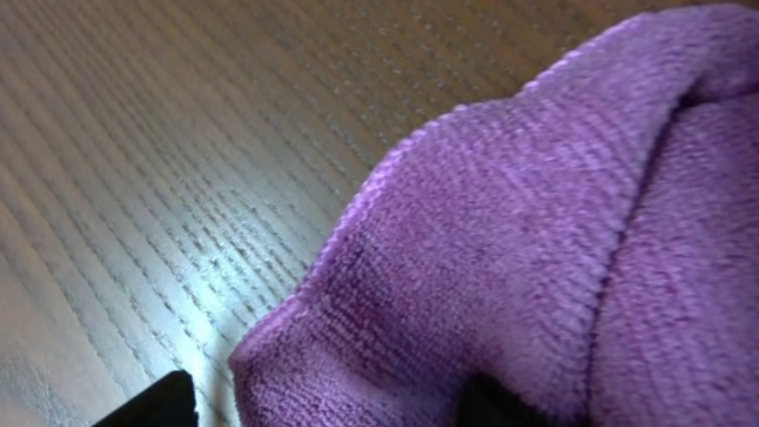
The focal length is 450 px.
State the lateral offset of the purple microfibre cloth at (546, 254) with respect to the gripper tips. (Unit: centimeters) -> right by 4.2
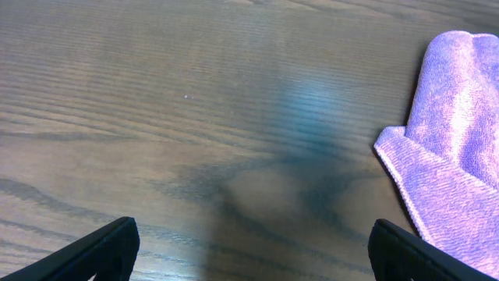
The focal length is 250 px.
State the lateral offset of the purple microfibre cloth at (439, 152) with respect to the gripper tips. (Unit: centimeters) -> right by 14.1
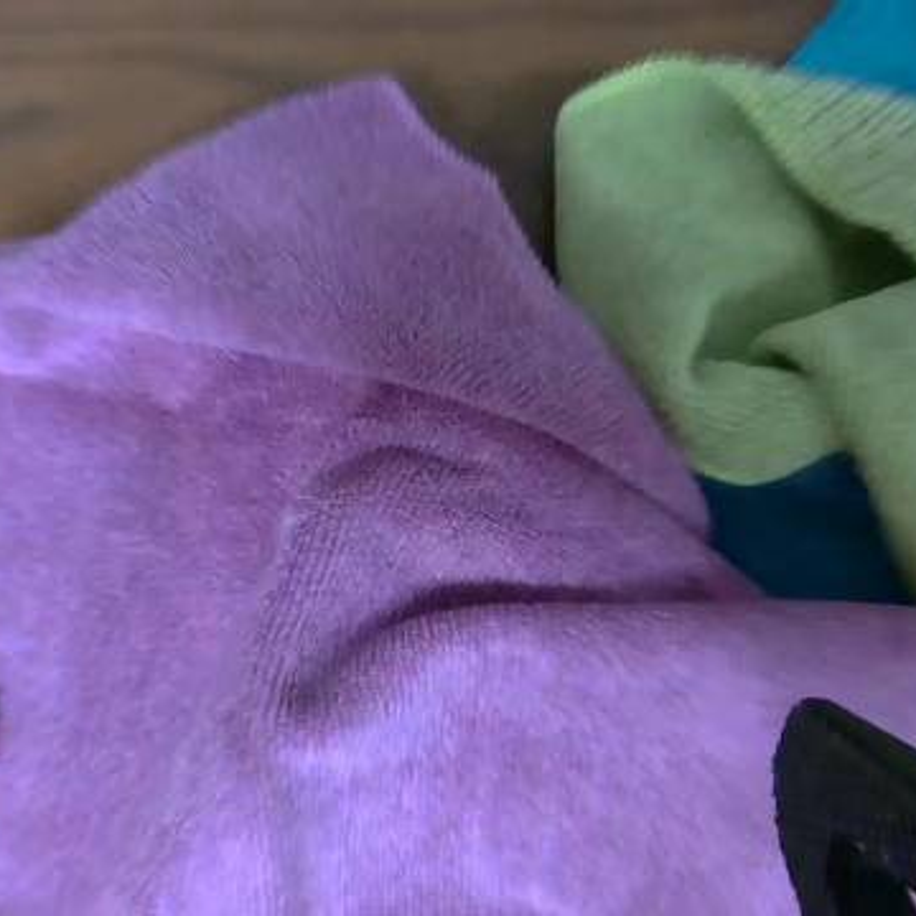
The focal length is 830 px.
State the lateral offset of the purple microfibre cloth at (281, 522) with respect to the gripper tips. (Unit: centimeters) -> left by 2.3
